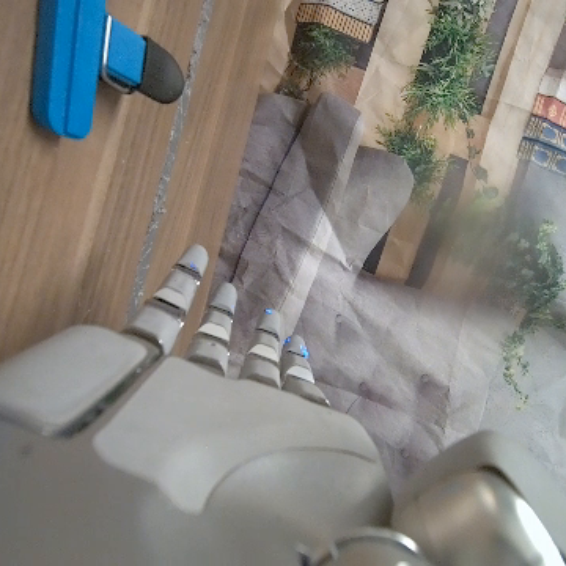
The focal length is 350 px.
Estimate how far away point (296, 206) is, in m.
0.55
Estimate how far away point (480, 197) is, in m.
0.52
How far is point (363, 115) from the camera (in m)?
0.52
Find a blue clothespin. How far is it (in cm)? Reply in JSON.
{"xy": [90, 49], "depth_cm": 13.6}
